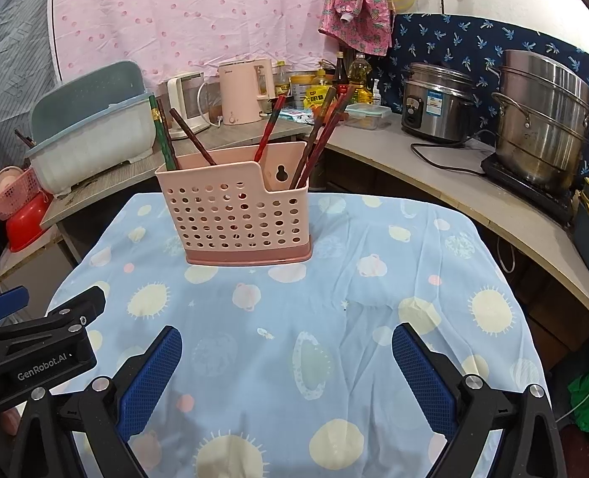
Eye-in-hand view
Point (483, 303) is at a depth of 25.7 cm.
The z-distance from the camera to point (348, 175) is 85.1 cm.
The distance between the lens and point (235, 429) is 18.2 cm.
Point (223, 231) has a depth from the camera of 32.7 cm.
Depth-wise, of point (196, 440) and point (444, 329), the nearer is point (196, 440).
